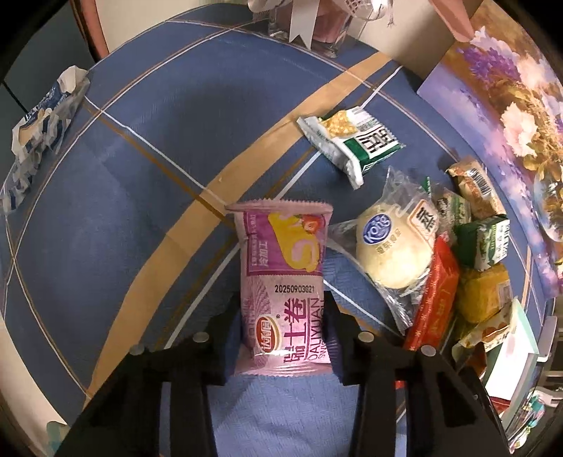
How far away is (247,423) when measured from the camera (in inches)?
4.39

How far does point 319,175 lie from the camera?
156 mm

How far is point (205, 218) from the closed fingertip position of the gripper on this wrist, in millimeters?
71

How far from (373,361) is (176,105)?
233mm

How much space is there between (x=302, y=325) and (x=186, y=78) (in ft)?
0.823

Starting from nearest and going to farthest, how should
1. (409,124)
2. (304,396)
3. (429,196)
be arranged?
1. (304,396)
2. (429,196)
3. (409,124)

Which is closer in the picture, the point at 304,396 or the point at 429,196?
the point at 304,396

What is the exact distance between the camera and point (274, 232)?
10.8 centimetres

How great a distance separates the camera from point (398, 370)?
0.198 feet

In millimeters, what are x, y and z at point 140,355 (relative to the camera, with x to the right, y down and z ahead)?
(-54, 44, 62)

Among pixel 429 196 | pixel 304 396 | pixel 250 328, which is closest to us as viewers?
pixel 250 328

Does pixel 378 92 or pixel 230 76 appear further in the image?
pixel 378 92

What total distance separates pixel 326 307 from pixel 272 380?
0.069m

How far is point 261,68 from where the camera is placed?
17.9cm

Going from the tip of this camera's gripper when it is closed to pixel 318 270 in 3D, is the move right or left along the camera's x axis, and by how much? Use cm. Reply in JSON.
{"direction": "right", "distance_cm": 1.9}

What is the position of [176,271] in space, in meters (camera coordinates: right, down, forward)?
(-0.068, 0.020, 0.129)

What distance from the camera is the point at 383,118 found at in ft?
0.598

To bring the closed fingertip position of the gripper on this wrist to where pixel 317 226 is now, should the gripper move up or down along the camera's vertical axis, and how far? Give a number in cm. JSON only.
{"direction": "up", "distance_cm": 4.2}

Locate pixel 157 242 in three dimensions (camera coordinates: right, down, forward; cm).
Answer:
(-8.5, 0.1, 13.1)

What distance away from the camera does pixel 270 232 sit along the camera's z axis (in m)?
0.108

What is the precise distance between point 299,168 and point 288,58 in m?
0.167

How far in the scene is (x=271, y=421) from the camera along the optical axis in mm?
114

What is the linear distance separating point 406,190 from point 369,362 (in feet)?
0.343

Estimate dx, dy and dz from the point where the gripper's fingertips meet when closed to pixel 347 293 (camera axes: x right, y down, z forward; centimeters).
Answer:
(4.6, 0.1, 1.0)

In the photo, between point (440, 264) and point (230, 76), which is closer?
point (440, 264)

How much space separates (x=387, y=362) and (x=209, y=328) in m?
0.073

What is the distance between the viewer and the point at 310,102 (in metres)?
0.173
